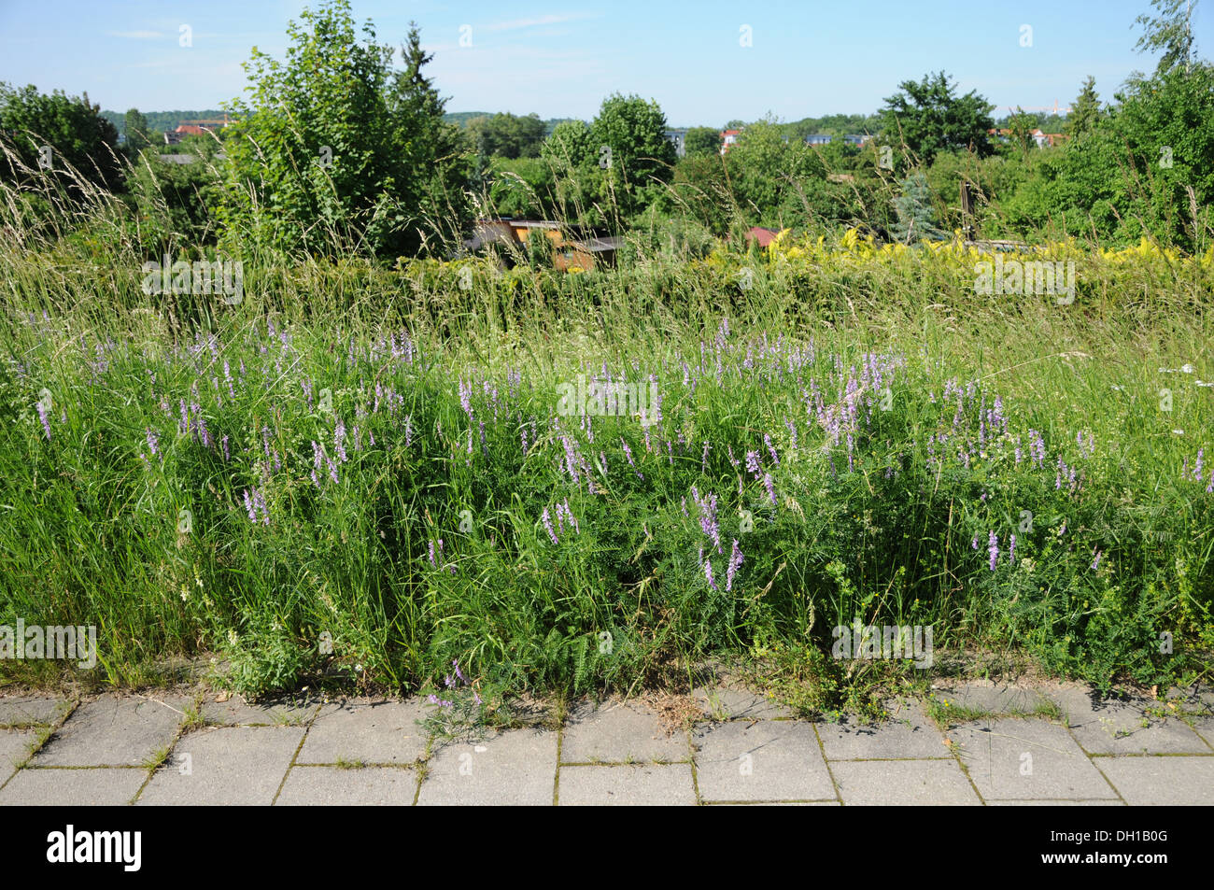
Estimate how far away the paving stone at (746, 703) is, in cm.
272.5
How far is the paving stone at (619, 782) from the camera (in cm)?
235.9
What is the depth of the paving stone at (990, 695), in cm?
273.2
